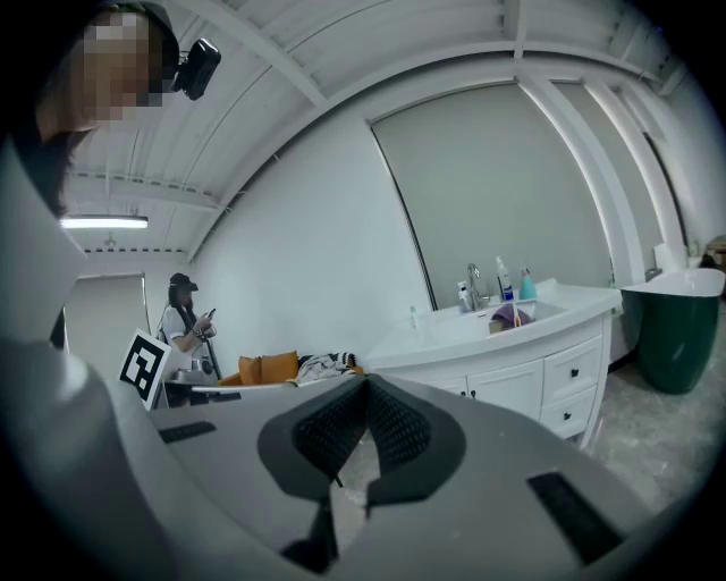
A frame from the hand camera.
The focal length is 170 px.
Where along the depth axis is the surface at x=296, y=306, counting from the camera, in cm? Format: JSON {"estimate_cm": 147.0}
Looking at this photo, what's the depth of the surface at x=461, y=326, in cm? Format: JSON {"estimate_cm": 82.8}
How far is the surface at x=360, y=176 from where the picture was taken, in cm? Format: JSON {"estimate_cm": 113.5}
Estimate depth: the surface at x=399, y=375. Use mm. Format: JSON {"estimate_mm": 622}
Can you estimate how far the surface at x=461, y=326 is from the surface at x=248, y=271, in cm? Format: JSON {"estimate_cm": 212.6}
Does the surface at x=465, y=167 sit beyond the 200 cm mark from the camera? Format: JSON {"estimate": false}
